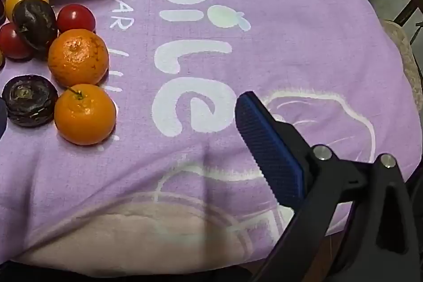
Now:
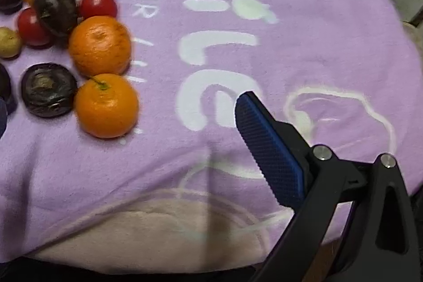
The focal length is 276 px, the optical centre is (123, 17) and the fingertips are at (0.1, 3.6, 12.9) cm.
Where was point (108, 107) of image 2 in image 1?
[85, 115]
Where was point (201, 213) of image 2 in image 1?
[179, 215]
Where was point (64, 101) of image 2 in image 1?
[43, 111]
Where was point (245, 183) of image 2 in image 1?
[222, 185]
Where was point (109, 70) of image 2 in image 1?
[86, 80]
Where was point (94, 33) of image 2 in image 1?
[71, 45]
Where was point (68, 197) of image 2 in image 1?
[50, 202]
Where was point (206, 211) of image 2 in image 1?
[184, 213]
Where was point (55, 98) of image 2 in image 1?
[35, 108]
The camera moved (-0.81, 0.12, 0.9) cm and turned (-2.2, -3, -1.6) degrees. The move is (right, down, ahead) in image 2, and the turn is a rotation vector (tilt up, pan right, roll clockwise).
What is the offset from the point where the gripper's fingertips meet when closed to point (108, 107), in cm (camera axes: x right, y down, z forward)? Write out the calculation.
In image 1: (85, 115)
Lens distortion: too large to triangulate
Depth by eye: about 15.1 cm
Right of the camera: about -0.8 cm
Down from the camera: about 5.1 cm
From the fingertips = (right, down, depth) - fingertips = (-0.8, 5.1, 15.1) - (0.1, 3.6, 12.9) = (-0.9, 1.5, 2.2) cm
If I closed now, would that point be between the fingertips? no
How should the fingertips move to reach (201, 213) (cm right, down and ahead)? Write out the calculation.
In image 1: (179, 215)
Lens distortion: too large to triangulate
Depth by eye: about 12.7 cm
Right of the camera: about 4.6 cm
Down from the camera: about 11.6 cm
From the fingertips = (right, down, depth) - fingertips = (4.6, 11.6, 12.7) - (0.1, 3.6, 12.9) = (4.5, 8.0, -0.2) cm
If I closed now, would that point be between the fingertips? no
